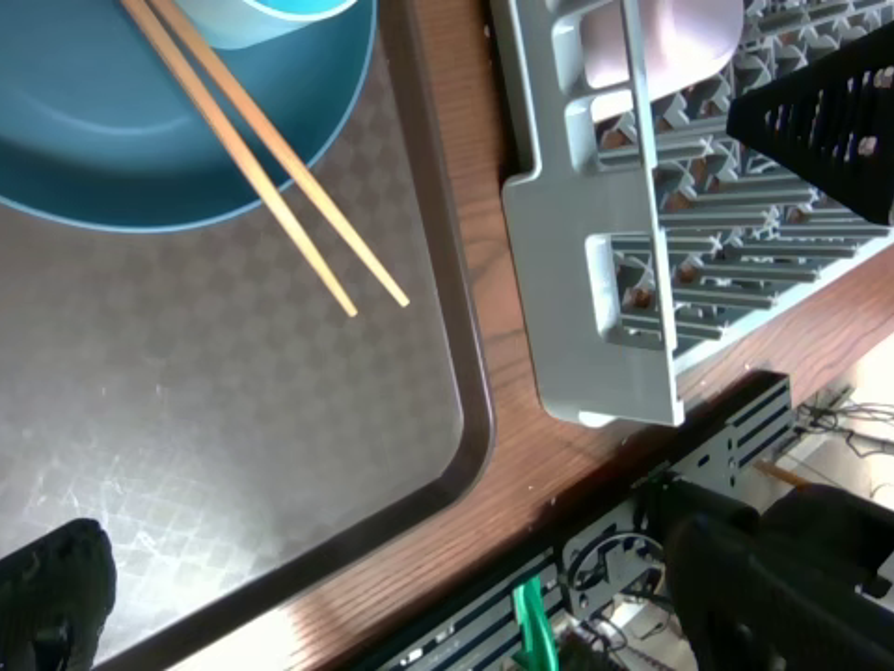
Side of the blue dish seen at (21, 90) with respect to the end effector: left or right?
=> Left.
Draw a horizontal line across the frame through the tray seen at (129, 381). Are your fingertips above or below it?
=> Below.
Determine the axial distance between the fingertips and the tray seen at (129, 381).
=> 17 centimetres.
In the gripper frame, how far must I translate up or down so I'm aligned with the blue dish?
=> Up: 6 centimetres.
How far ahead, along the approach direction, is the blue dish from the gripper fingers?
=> 18 centimetres.
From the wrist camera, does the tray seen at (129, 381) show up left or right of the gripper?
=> Left.
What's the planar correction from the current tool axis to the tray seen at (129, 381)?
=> Left: 12 centimetres; down: 7 centimetres.
